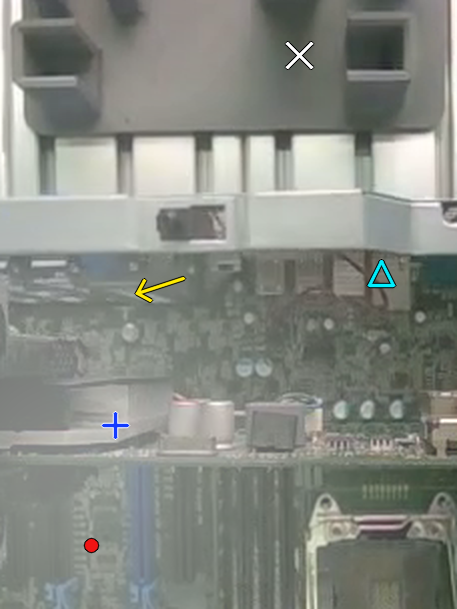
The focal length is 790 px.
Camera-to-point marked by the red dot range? 0.379 m.
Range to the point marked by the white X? 0.399 m.
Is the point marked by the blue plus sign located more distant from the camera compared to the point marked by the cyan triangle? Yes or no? No.
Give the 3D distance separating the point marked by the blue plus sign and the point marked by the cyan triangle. 0.223 m.
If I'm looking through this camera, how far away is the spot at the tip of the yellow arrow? 0.318 m.
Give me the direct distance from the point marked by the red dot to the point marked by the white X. 0.261 m.
